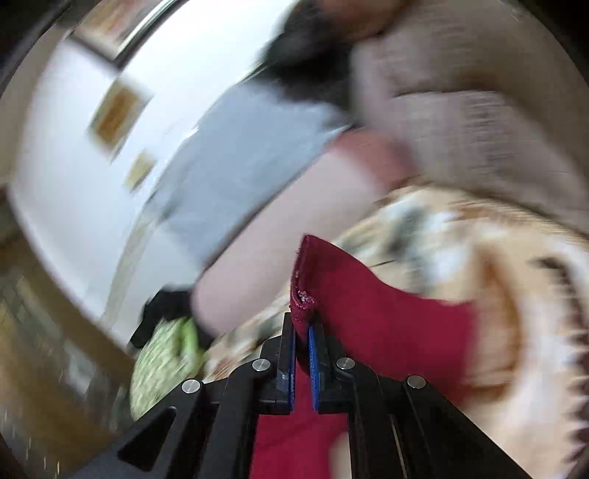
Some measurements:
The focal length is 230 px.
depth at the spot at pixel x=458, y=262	9.4 inches
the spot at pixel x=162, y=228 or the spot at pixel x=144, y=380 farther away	The spot at pixel x=162, y=228
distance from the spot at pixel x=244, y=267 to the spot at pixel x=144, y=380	21.9 inches
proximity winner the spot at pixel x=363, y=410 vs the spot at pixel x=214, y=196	The spot at pixel x=363, y=410
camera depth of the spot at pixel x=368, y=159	17.8 inches
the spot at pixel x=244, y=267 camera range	22.6 inches
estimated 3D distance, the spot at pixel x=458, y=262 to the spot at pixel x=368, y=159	12.4 inches
